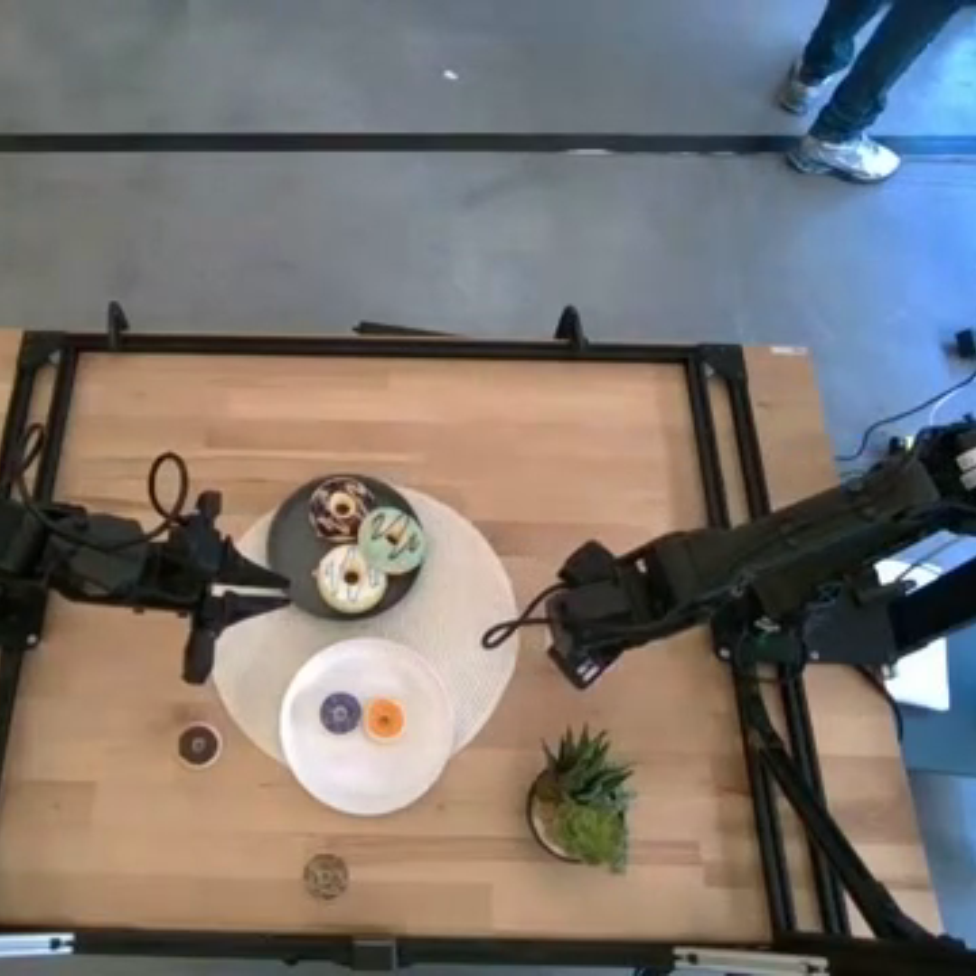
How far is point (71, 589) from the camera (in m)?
0.775
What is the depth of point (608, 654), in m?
0.914
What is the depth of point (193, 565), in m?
0.744
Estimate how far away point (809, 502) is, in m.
0.712
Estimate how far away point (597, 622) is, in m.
0.798
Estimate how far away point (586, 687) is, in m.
0.895
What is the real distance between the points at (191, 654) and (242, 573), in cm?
10.6
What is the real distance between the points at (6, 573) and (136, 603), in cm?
11.5
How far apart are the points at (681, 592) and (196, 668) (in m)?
0.427
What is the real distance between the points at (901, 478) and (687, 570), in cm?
17.8
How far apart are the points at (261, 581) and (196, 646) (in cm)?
10.9
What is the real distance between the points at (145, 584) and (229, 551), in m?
0.085
